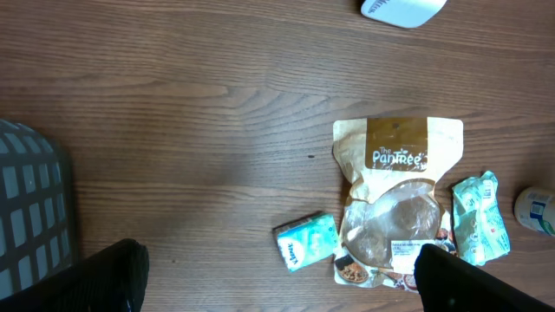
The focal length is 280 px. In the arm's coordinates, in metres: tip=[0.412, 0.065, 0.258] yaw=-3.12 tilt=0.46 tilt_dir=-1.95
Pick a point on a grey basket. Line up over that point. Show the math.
Grey basket: at (37, 216)
Spot straight below the gripper: (239, 176)
Offset right in the picture ≈ -0.175 m
Offset up in the picture ≈ -0.022 m
Picture right, in the arm's axes = (cos(yaw), sin(yaw)) = (cos(-3.12), sin(-3.12)) = (-1.000, -0.022)
Picture up, in the arm's axes = (-sin(yaw), cos(yaw)) = (0.022, -1.000)
Move = offset right × picture right + offset up × picture up = -0.175 × (-1.000, -0.022) + (-0.022) × (0.022, -1.000) = (0.175, 0.026) m
Goal = tip + move = (0.412, 0.065) + (0.175, 0.026) = (0.587, 0.091) m
Length of the move = √(0.175² + 0.026²) = 0.177 m
Lined up before moving (within 0.02 m)? 0.177 ≥ 0.02, so no
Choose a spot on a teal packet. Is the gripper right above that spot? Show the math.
Teal packet: at (480, 232)
Spot straight below the gripper: (239, 176)
Offset right in the picture ≈ 0.332 m
Offset up in the picture ≈ -0.080 m
Picture right, in the arm's axes = (cos(yaw), sin(yaw)) = (cos(-3.12), sin(-3.12)) = (-1.000, -0.022)
Picture up, in the arm's axes = (-sin(yaw), cos(yaw)) = (0.022, -1.000)
Move = offset right × picture right + offset up × picture up = 0.332 × (-1.000, -0.022) + (-0.080) × (0.022, -1.000) = (-0.334, 0.073) m
Goal = tip + move = (0.412, 0.065) + (-0.334, 0.073) = (0.078, 0.138) m
Length of the move = √((-0.334)² + 0.073²) = 0.342 m
Lined up (within 0.02 m)? 0.342 ≥ 0.02, so no
